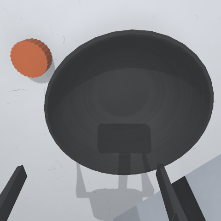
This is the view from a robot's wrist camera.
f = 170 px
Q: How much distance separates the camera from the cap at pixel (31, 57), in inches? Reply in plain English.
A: In this image, the depth of the cap at pixel (31, 57) is roughly 7 in.
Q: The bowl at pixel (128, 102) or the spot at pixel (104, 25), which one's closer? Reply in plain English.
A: In this photo, of the spot at pixel (104, 25) and the bowl at pixel (128, 102), the one closer to the camera is the spot at pixel (104, 25).
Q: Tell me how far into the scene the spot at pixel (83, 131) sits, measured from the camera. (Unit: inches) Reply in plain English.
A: The photo places the spot at pixel (83, 131) at a depth of 9 in.
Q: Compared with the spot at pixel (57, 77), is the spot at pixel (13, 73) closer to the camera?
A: no
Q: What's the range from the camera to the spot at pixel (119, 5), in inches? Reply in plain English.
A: The depth of the spot at pixel (119, 5) is 7 in.
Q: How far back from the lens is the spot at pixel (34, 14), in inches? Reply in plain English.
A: The spot at pixel (34, 14) has a depth from the camera of 7 in.
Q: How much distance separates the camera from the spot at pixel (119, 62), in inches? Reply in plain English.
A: The photo places the spot at pixel (119, 62) at a depth of 8 in.
